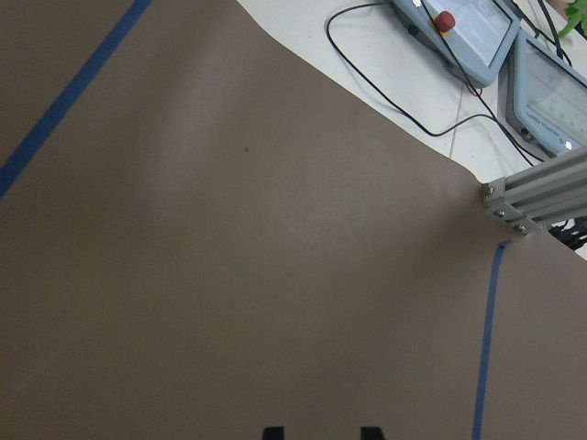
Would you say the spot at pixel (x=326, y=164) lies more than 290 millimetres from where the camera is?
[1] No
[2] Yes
2
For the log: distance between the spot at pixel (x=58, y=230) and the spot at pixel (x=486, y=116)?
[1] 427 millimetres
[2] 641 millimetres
2
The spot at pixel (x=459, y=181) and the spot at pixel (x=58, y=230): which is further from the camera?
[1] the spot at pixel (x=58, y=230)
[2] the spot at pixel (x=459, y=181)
2
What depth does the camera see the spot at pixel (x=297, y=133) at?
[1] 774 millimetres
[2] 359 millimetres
2
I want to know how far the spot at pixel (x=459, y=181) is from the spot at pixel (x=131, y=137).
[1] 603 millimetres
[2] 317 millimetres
2
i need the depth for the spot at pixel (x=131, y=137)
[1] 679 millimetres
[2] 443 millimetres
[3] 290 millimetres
3
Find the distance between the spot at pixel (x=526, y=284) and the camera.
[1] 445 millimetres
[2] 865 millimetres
1
